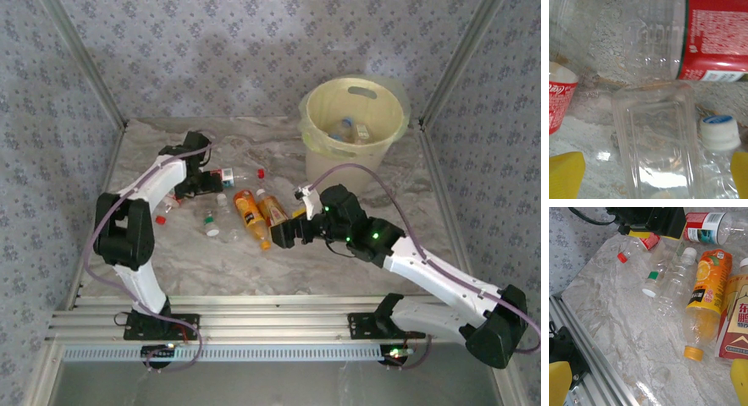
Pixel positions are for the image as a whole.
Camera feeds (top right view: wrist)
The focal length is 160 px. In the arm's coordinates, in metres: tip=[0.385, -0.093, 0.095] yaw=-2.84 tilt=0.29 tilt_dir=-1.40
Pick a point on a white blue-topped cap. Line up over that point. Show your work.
White blue-topped cap: at (719, 130)
Where the gripper would land: (654, 123)
Error right in the picture ≈ 0.051 m
Error up in the picture ≈ 0.005 m, ignoring height (the point only appears below the landing spot because of the viewpoint)
Picture right, in the arm's axes = (cos(yaw), sin(yaw)) = (cos(-2.84), sin(-2.84)) = (-0.955, -0.297)
Picture up, in the arm's axes = (-sin(yaw), cos(yaw)) = (0.297, -0.955)
Move = error right × picture right + error up × picture up = 0.051 × (-0.955, -0.297) + 0.005 × (0.297, -0.955) = (-0.047, -0.020) m
Target = tip + move = (0.385, -0.093) + (-0.047, -0.020) = (0.338, -0.113) m
Distance to move = √((-0.047)² + (-0.020)²) = 0.051 m
Already lined up (within 0.02 m)? 0.051 ≥ 0.02, so no
